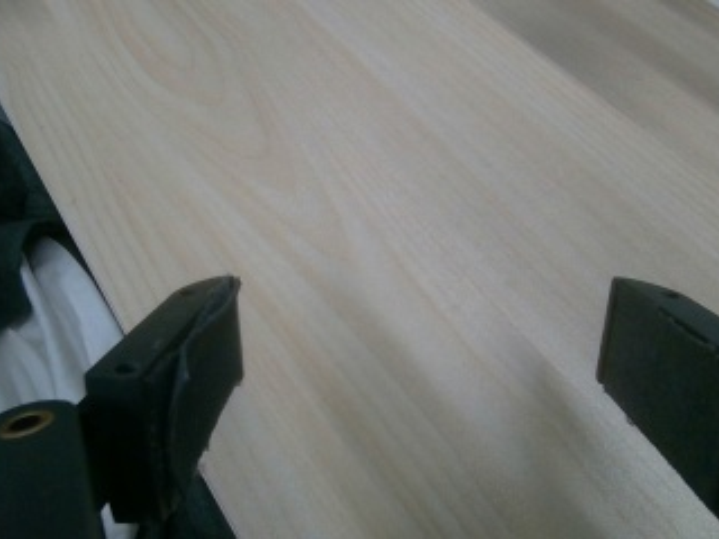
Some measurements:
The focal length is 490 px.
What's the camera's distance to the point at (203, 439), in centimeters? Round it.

8

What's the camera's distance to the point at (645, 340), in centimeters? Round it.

8

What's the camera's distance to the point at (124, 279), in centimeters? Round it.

15

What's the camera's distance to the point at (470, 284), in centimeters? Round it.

13

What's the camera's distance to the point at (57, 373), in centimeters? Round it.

21

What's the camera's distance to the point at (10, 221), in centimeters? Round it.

25

